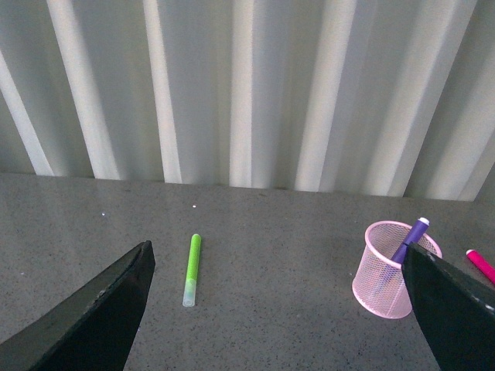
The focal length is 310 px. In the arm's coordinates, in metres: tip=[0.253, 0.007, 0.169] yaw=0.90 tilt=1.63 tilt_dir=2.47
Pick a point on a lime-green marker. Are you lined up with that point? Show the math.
Lime-green marker: pixel (191, 276)
Going straight down, the gripper lands: below the picture
Offset right in the picture ~ -0.081 m
Offset up in the picture ~ 0.258 m
Picture right, in the arm's axes = (cos(yaw), sin(yaw)) = (cos(0.90), sin(0.90)) = (0.622, 0.783)
Picture up, in the arm's axes = (-sin(yaw), cos(yaw)) = (-0.783, 0.622)
Move = offset right * picture right + offset up * picture up = -0.081 * (0.622, 0.783) + 0.258 * (-0.783, 0.622) = (-0.252, 0.097) m
Goal = tip + move = (0.253, 0.007) + (-0.252, 0.097) = (0.001, 0.104) m
Distance to move = sqrt((-0.252)**2 + 0.097**2) = 0.270 m
Lined up (within 0.02 m)? 0.270 >= 0.02, so no
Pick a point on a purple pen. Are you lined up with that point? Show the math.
Purple pen: pixel (421, 224)
Going straight down, the gripper lands: below the picture
Offset right in the picture ~ 0.220 m
Offset up in the picture ~ 0.249 m
Picture right, in the arm's axes = (cos(yaw), sin(yaw)) = (cos(0.90), sin(0.90)) = (0.622, 0.783)
Picture up, in the arm's axes = (-sin(yaw), cos(yaw)) = (-0.783, 0.622)
Move = offset right * picture right + offset up * picture up = 0.220 * (0.622, 0.783) + 0.249 * (-0.783, 0.622) = (-0.058, 0.327) m
Goal = tip + move = (0.253, 0.007) + (-0.058, 0.327) = (0.195, 0.334) m
Distance to move = sqrt((-0.058)**2 + 0.327**2) = 0.332 m
Lined up (within 0.02 m)? 0.332 >= 0.02, so no
